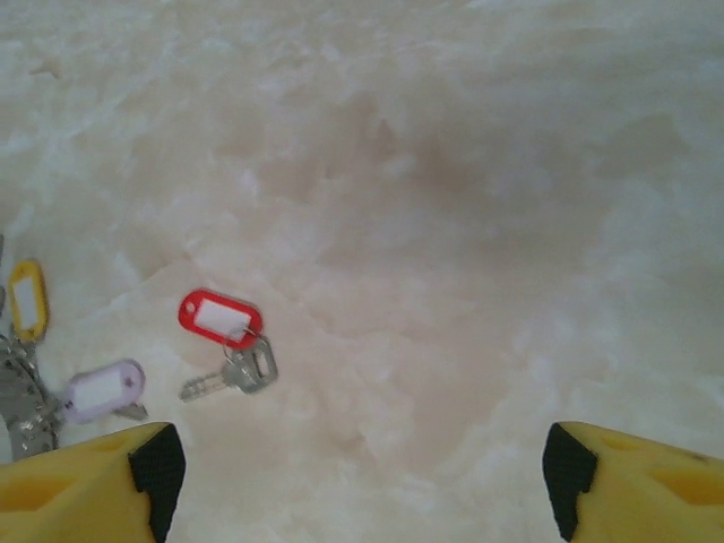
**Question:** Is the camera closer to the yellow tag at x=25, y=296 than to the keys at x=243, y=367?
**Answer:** no

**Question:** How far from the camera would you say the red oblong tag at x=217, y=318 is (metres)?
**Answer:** 0.223 metres

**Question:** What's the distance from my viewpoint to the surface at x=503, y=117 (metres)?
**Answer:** 0.207 metres

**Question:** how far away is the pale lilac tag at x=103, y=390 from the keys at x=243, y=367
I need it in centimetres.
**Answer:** 8.4 centimetres

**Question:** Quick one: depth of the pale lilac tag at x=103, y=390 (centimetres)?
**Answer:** 23.5 centimetres

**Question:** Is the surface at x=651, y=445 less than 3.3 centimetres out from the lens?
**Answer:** no

